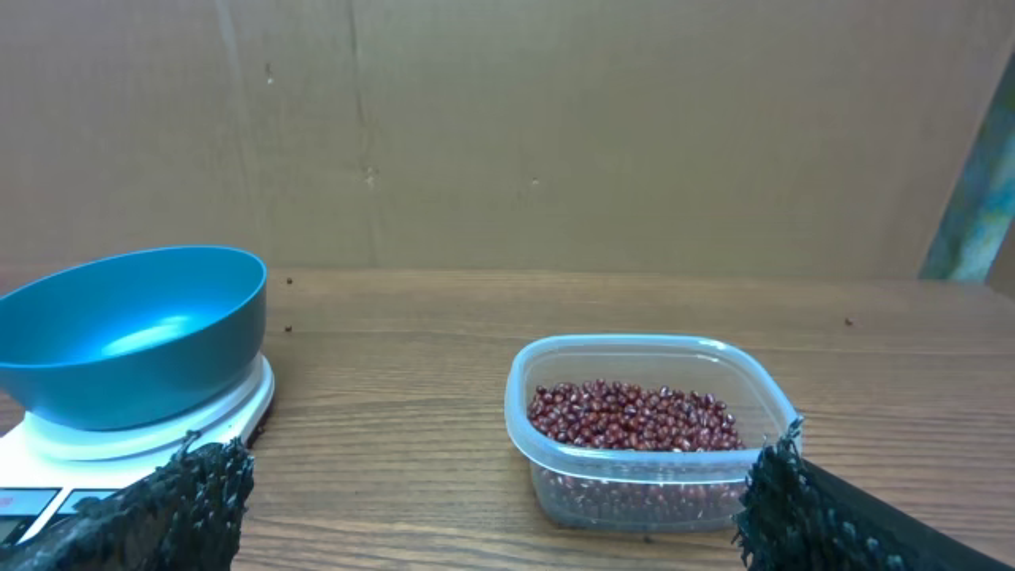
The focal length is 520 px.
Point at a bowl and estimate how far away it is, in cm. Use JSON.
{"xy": [622, 490], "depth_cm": 26.0}
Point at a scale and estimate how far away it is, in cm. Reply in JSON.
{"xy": [65, 465], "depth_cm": 30.6}
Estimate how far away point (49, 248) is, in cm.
64.4
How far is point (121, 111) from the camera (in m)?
0.568
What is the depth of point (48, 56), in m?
0.545
